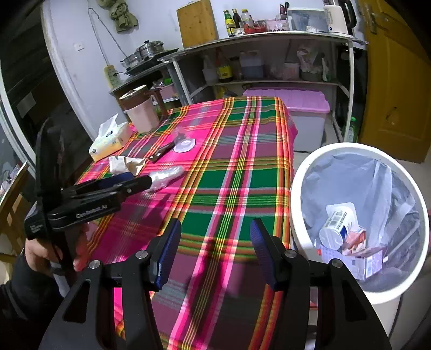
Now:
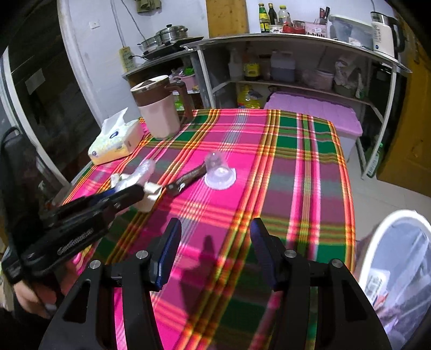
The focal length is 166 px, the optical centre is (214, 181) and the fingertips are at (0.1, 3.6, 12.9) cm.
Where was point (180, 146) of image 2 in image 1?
[159, 134]
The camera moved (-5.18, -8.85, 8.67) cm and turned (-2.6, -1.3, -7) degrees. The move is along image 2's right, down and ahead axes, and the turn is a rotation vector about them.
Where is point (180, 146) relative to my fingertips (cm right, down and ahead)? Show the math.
Same point in image 1: (159, 134)
Lens distortion: too large to triangulate
Estimated depth ≈ 32.3 cm
Right of the camera = (x - centre x) · depth / focal length = (180 - 214) · 32.3 / 166 = -6.6 cm
Down from the camera = (y - centre y) · depth / focal length = (146 - 181) · 32.3 / 166 = -6.8 cm
Offset = (right, down, depth) - fingertips = (-6.6, -6.8, 32.3) - (0.1, 3.6, 12.9) = (-6.7, -10.4, 19.4) cm
Would closing now pinch that exact spot? no
